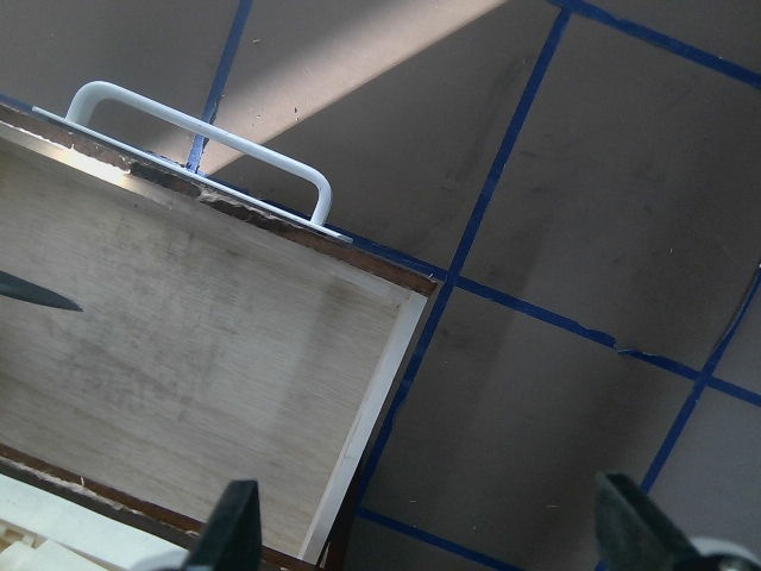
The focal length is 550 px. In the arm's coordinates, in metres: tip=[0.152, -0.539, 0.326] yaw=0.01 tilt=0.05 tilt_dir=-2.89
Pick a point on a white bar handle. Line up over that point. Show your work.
White bar handle: at (93, 92)
Going straight down, the gripper lands at: (417, 311)
Gap right in the image: about -0.189 m
Gap up in the image: about 0.157 m
Image right, in the arm's axes = (cos(yaw), sin(yaw)) = (cos(0.01), sin(0.01)) = (1.000, 0.010)
Image up, in the arm's axes = (-sin(yaw), cos(yaw)) = (-0.010, 1.000)
Move = gap right * image right + gap up * image up = -0.189 * (1.000, 0.010) + 0.157 * (-0.010, 1.000) = (-0.191, 0.155) m
Target = tip + move = (0.152, -0.539) + (-0.191, 0.155) = (-0.039, -0.384) m
Distance to move = sqrt((-0.191)^2 + 0.155^2) = 0.246 m
Lined up before moving (within 0.02 m)? 0.246 >= 0.02, so no
